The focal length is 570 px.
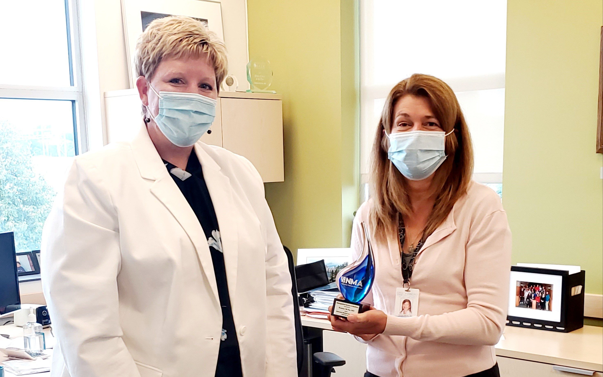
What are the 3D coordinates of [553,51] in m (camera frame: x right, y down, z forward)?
(1.19, -0.64, 2.69)

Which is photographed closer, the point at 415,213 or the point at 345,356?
the point at 415,213

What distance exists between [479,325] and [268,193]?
254cm

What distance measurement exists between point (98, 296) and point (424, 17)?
2654 millimetres

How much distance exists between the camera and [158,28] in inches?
57.1

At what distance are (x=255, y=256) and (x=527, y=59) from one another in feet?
6.34

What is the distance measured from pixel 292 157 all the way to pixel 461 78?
3.77ft

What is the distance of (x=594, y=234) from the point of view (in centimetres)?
260

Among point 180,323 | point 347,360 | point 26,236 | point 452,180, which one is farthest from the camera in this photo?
point 26,236

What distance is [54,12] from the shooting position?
11.0 ft

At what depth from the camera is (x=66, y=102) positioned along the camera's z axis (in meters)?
3.41

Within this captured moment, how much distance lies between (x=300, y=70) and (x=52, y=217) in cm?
251

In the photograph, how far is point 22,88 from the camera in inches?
126

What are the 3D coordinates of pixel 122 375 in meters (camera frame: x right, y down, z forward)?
(-0.40, 0.42, 1.29)

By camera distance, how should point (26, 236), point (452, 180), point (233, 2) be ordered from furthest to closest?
point (233, 2), point (26, 236), point (452, 180)

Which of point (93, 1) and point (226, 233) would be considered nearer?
point (226, 233)

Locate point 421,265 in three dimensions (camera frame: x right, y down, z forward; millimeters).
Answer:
(315, 203, 1505)

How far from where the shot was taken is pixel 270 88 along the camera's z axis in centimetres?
378

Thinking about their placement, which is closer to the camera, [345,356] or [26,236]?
[345,356]

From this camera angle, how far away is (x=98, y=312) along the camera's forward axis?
1.27 metres

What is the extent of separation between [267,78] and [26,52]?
1395mm

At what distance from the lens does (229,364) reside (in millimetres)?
1435

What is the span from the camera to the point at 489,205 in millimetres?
1510
